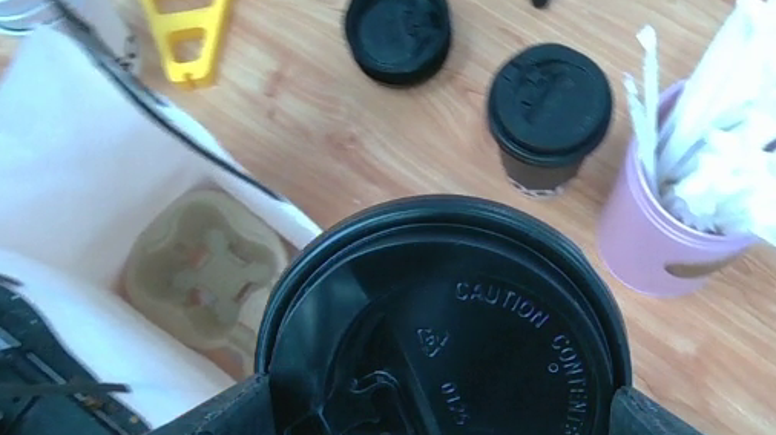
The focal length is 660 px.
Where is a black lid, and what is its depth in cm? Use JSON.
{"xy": [440, 356], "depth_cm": 13.8}
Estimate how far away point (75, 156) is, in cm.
35.3
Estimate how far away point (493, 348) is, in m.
0.138
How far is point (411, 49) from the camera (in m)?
0.560
